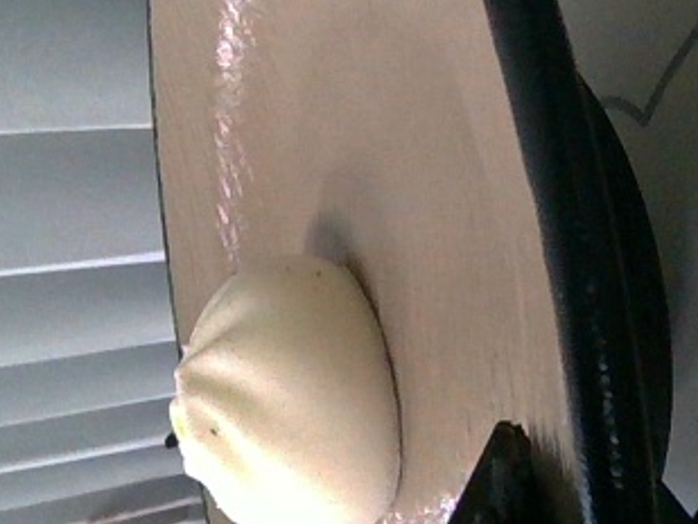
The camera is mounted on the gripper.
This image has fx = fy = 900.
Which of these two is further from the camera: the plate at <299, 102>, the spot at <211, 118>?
The spot at <211, 118> is farther.
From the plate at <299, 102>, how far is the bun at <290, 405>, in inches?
They're about 2.6 in apart.
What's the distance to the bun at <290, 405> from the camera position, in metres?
It's 0.158 m away.
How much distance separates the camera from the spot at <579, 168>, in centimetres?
Looks like 6.1 cm.
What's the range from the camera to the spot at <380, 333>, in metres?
About 0.167 m.
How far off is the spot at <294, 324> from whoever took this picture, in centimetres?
I'd estimate 16.2 cm.
